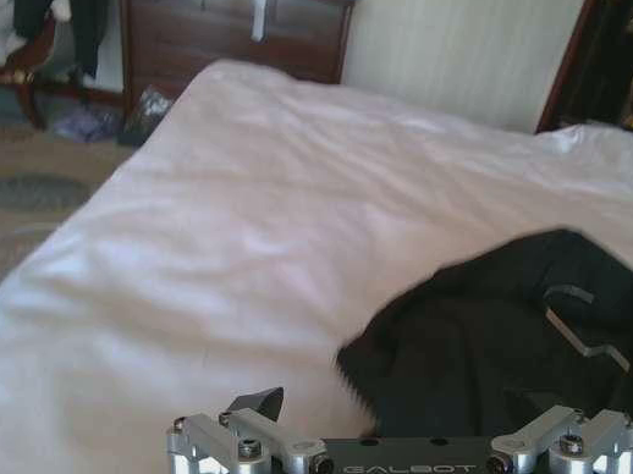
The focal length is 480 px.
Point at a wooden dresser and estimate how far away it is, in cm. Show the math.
Pixel: (177, 28)
Edges: (122, 48), (346, 38)
Apparent span = sqrt((346 - 122)**2 + (48 - 38)**2) = 224 px
Physical span ~ 118.6 cm
Distance from the camera = focal length * physical span / apparent span = 480 * 118.6 / 224 = 254.1 cm
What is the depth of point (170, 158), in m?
0.615
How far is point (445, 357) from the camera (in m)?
0.292
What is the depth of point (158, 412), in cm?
26.9
